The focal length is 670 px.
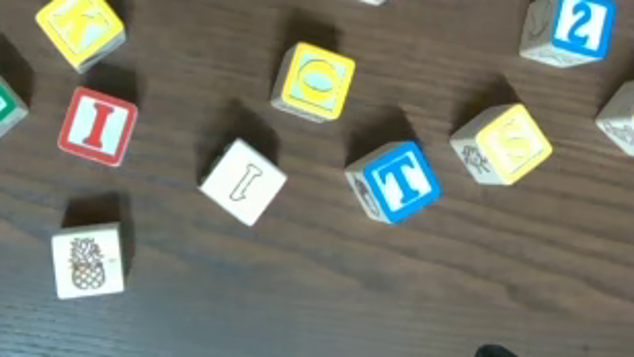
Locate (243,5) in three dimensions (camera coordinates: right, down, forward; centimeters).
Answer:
(-3.9, -8.9, 33.9)

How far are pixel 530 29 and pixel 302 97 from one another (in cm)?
13.4

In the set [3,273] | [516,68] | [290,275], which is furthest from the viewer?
[516,68]

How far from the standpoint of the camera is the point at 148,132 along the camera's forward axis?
0.328m

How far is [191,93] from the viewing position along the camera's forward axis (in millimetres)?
333

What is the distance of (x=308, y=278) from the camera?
35.1 centimetres

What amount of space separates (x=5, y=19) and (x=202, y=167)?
0.124 metres

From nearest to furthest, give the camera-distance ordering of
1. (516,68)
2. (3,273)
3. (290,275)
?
(3,273) → (290,275) → (516,68)

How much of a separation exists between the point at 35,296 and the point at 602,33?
31.0 cm

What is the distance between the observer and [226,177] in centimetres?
30.8

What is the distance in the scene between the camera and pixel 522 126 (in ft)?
1.130

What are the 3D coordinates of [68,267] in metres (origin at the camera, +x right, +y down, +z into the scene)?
(-0.113, 0.041, 0.291)

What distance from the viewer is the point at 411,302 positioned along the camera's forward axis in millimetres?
365

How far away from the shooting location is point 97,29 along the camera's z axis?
0.292 metres

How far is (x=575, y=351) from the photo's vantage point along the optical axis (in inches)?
15.29

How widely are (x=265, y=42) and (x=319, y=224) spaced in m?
0.098

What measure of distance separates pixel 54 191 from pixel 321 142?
0.453 ft

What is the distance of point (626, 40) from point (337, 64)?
0.175 meters

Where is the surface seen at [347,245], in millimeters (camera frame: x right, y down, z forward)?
(14, 34, 355)

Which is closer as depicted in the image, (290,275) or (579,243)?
(290,275)

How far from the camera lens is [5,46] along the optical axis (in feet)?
1.014

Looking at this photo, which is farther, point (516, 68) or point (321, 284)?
point (516, 68)

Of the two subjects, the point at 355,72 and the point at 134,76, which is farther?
the point at 355,72
